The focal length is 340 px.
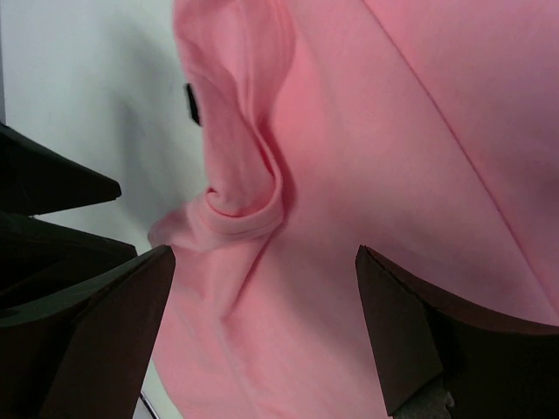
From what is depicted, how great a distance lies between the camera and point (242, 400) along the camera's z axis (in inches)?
10.46

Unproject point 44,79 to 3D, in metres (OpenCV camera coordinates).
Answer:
(-0.253, -0.145, 0.363)

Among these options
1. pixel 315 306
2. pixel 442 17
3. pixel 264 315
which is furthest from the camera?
pixel 264 315

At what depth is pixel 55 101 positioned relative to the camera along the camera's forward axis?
35.7 centimetres

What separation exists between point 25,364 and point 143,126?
0.229 meters

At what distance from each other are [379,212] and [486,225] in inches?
1.70

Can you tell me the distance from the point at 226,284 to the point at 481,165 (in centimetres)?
17.1

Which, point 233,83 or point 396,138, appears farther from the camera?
point 233,83

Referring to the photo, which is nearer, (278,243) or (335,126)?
(335,126)

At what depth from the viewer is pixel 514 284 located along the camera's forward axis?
12.9 centimetres

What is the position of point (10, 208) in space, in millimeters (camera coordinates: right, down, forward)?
(-177, -4, 223)

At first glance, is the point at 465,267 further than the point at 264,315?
No

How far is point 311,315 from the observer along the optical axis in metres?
0.199

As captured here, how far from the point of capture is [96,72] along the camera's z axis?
287 millimetres

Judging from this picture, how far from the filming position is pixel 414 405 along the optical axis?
0.289 ft

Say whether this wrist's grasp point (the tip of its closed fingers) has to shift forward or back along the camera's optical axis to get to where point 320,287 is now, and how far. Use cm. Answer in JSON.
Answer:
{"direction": "forward", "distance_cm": 4.1}

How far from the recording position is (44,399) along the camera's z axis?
0.069 meters

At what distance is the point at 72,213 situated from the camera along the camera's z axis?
40.5 cm

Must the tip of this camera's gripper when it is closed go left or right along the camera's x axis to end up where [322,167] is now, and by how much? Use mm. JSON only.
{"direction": "right", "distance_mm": 28}

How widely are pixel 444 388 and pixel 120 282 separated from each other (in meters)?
0.087

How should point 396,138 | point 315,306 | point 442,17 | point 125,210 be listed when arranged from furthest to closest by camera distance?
1. point 125,210
2. point 315,306
3. point 396,138
4. point 442,17

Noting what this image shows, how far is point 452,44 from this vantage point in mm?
123

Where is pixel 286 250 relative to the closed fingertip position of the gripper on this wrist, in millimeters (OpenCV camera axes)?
(10, 4, 49)

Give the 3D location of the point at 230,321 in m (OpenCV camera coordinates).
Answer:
(-0.036, 0.078, 0.248)

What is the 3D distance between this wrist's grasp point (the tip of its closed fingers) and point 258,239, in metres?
0.057

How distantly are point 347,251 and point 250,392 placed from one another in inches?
6.01

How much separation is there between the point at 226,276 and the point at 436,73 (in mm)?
172
